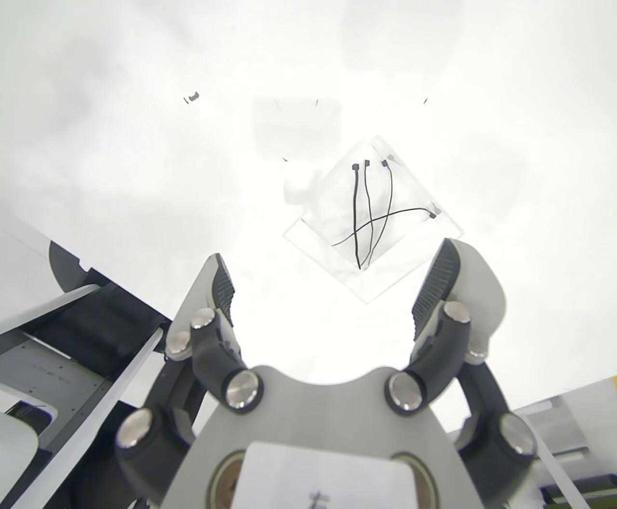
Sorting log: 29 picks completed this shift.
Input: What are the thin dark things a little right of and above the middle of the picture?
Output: Black zip ties
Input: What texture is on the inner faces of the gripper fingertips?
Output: Ridged black grip pads
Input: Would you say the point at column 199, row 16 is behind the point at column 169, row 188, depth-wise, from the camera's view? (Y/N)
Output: N
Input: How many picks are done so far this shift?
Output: The log shows 29 picks completed this shift.
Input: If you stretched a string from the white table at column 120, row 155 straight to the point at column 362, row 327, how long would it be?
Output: 0.28 m
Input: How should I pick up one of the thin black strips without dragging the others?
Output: Pinch one gently by its head end and lift it straight up, since the strips cross over each other.
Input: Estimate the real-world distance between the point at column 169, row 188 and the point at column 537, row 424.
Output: 2.45 m
